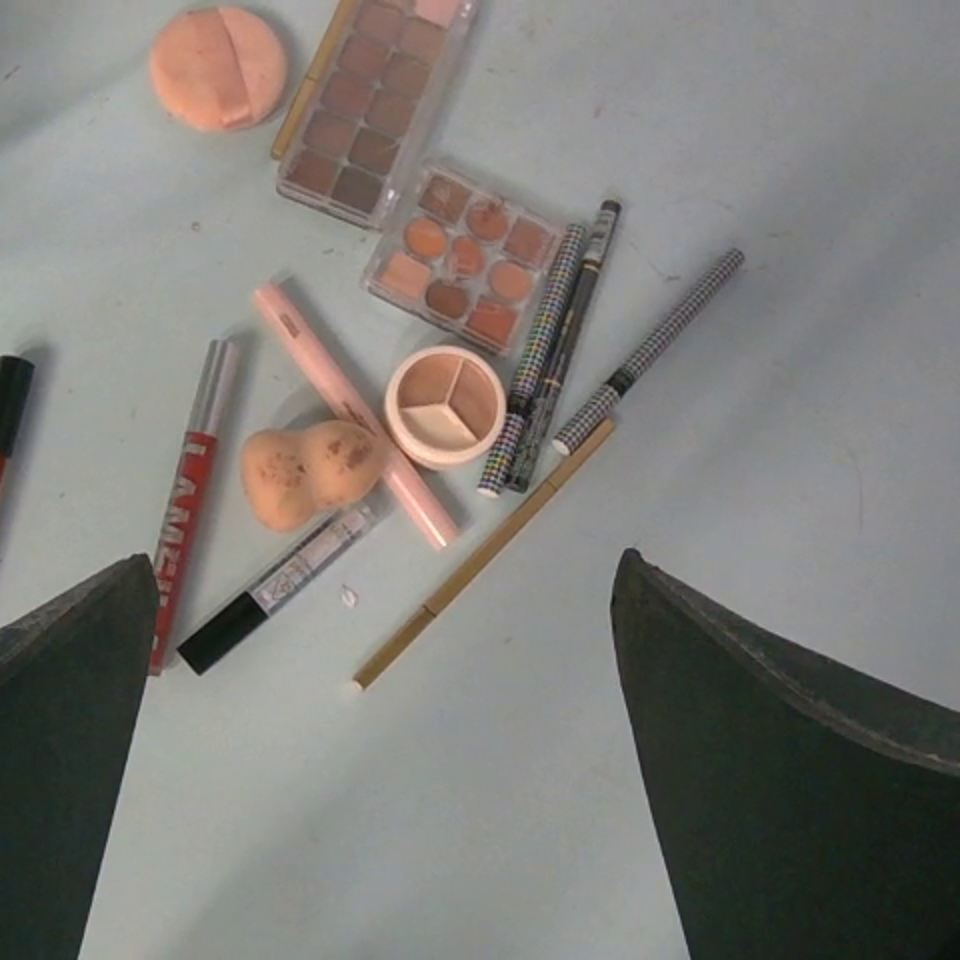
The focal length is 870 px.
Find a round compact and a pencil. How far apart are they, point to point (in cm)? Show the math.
Round compact: pixel (443, 405), depth: about 35.0 cm
Pencil: pixel (561, 475), depth: about 36.1 cm
Difference across the image: about 5.7 cm
Depth difference = 36.1 - 35.0 = 1.1 cm
Straight-line distance = sqrt(difference across the image^2 + depth difference^2) = sqrt(5.7^2 + 1.1^2) = 5.8 cm
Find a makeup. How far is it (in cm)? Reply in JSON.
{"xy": [13, 375], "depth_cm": 33.0}
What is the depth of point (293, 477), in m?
0.312
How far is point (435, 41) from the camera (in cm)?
39.5
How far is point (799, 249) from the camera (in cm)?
40.4
